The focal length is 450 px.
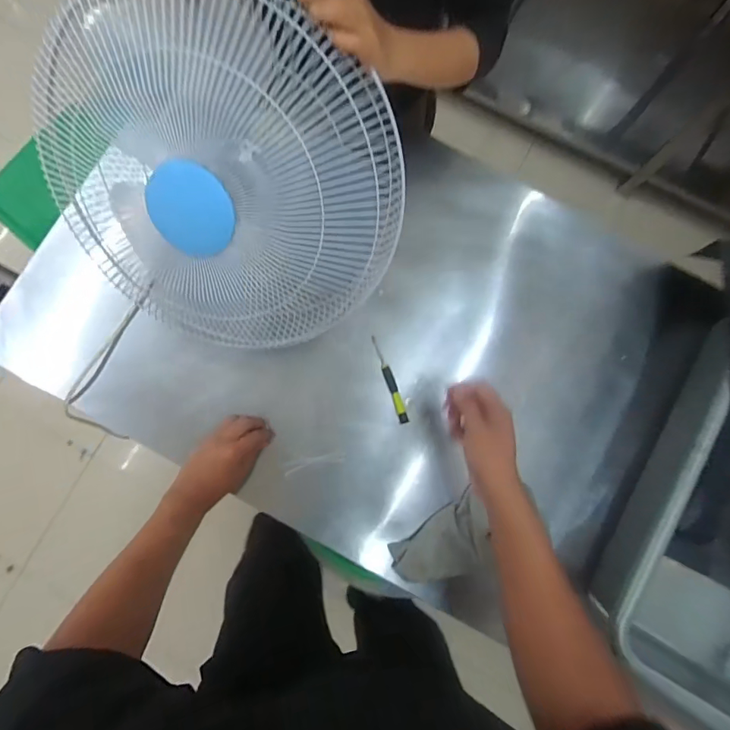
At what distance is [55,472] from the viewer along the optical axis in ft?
4.767

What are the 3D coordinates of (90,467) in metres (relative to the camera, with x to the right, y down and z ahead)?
(-0.892, 0.332, 1.471)

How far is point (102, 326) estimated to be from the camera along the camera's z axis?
0.712 meters

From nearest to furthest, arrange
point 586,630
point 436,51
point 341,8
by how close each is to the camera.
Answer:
point 341,8 → point 586,630 → point 436,51

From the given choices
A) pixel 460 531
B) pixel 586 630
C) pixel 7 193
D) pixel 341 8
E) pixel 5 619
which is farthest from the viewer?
pixel 5 619

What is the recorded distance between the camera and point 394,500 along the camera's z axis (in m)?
0.690

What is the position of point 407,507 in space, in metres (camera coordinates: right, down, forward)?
(0.064, 0.215, 0.683)

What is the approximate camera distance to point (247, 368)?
720mm

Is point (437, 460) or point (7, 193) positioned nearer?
point (437, 460)

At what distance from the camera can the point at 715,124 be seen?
152.5 cm

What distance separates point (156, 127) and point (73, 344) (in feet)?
1.174

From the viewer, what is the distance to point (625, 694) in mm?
421

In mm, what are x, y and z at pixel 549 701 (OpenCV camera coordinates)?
(181, 330, 443)

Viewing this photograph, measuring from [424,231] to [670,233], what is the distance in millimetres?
1249

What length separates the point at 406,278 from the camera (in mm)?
728

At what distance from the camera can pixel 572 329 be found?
717mm

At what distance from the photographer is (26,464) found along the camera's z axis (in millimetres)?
1438

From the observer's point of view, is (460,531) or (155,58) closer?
(155,58)

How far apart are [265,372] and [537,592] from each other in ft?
1.554

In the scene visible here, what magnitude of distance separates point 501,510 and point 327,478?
292 mm

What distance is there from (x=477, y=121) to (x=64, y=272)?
1401 millimetres

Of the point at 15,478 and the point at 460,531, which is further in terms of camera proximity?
the point at 15,478

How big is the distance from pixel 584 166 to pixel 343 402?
4.792 ft
